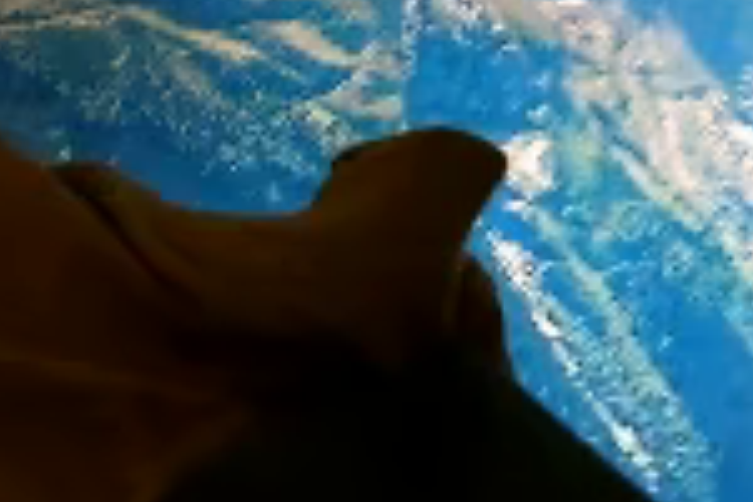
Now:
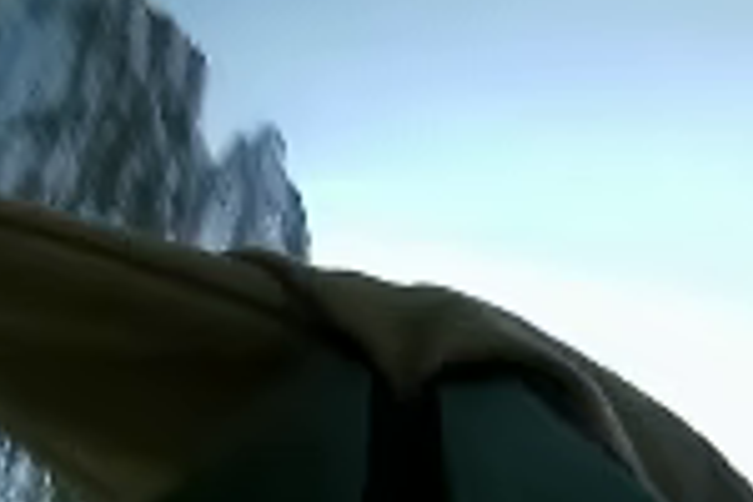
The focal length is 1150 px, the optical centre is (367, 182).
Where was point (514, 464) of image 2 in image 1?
on the gripper
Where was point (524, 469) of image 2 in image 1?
on the gripper
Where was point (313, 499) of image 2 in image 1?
on the gripper
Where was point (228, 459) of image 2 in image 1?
on the gripper
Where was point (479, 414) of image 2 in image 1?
on the gripper
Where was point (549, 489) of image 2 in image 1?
on the gripper
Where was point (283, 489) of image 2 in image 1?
on the gripper
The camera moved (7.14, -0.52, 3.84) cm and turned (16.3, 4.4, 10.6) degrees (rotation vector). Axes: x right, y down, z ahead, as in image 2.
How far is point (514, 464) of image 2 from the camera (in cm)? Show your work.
In image 1: it moves with the camera, so can't triangulate
Depth by eye ≈ 12.1 cm
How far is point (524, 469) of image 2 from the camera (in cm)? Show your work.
In image 1: it moves with the camera, so can't triangulate
Depth by eye ≈ 11.9 cm
